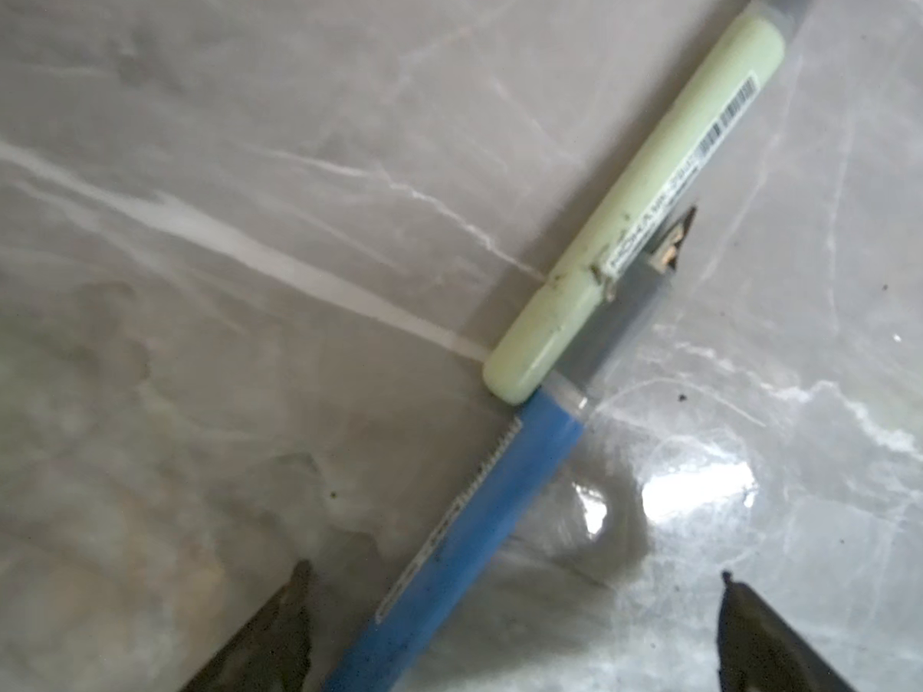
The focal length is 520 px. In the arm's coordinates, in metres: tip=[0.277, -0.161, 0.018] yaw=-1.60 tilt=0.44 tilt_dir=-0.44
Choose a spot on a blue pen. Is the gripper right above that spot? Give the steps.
Blue pen: pixel (527, 456)
Going straight down, the gripper lands at: (497, 586)
Error right in the image ≈ 0.004 m
Error up in the image ≈ 0.028 m
Image right, in the arm's axes = (cos(yaw), sin(yaw)) = (cos(-1.60), sin(-1.60)) = (-0.029, -1.000)
Image up, in the arm's axes = (-sin(yaw), cos(yaw)) = (1.000, -0.029)
Move = error right × image right + error up × image up = 0.004 × (-0.029, -1.000) + 0.028 × (1.000, -0.029) = (0.028, -0.005) m
New position = tip + move = (0.277, -0.161) + (0.028, -0.005) = (0.305, -0.166) m
Distance to move = √(0.028² + (-0.005)²) = 0.028 m
Lined up (within 0.02 m)? 0.028 ≥ 0.02, so no
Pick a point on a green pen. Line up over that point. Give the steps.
Green pen: pixel (747, 54)
Going straight down, the gripper lands at: (497, 586)
Error right in the image ≈ 0.045 m
Error up in the image ≈ 0.097 m
Image right, in the arm's axes = (cos(yaw), sin(yaw)) = (cos(-1.60), sin(-1.60)) = (-0.029, -1.000)
Image up, in the arm's axes = (-sin(yaw), cos(yaw)) = (1.000, -0.029)
Move = error right × image right + error up × image up = 0.045 × (-0.029, -1.000) + 0.097 × (1.000, -0.029) = (0.096, -0.048) m
New position = tip + move = (0.277, -0.161) + (0.096, -0.048) = (0.373, -0.209) m
Distance to move = √(0.096² + (-0.048)²) = 0.107 m
Lined up already (within 0.02 m)? 0.107 ≥ 0.02, so no
